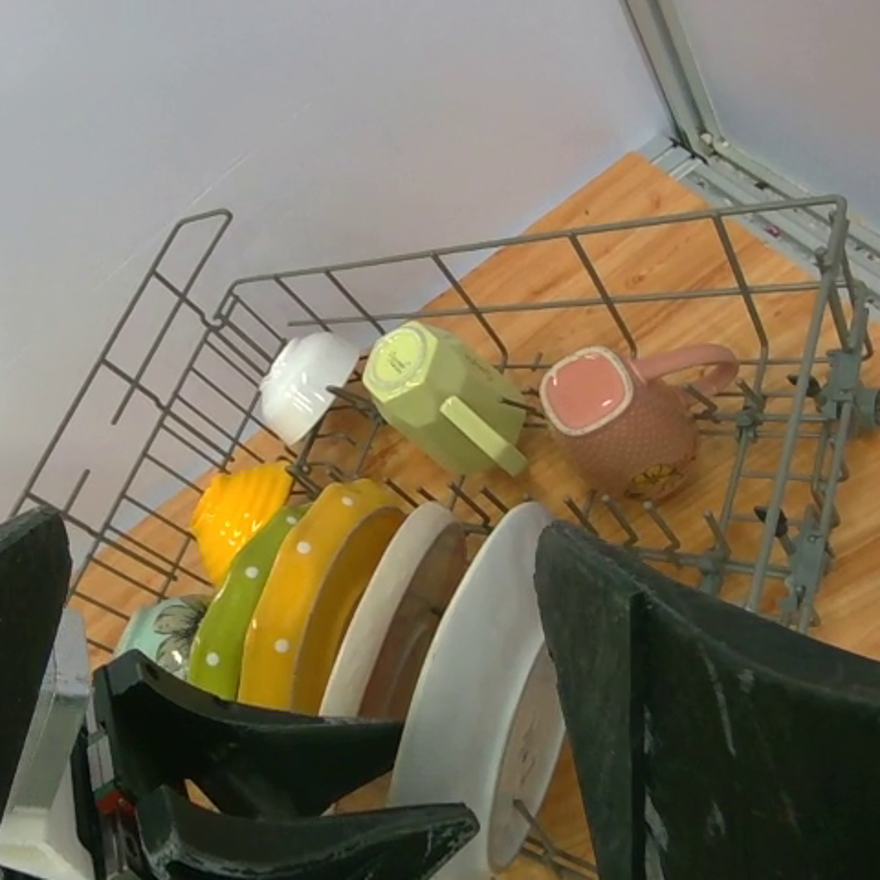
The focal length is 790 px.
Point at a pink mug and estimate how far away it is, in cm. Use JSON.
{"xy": [620, 420], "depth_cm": 43.2}
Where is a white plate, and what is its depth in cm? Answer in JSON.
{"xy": [484, 719], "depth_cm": 30.7}
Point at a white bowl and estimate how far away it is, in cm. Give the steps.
Location: (318, 358)
Edge pixels: (270, 428), (335, 334)
Apparent size = sqrt((335 - 270)^2 + (428 - 334)^2) = 114 px
Actual size: about 10.0 cm
Distance from the camera = focal length * actual size / apparent size = 790 * 10.0 / 114 = 69.3 cm
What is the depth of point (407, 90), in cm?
69.1
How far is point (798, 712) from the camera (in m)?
0.06
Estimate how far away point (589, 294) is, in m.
0.69
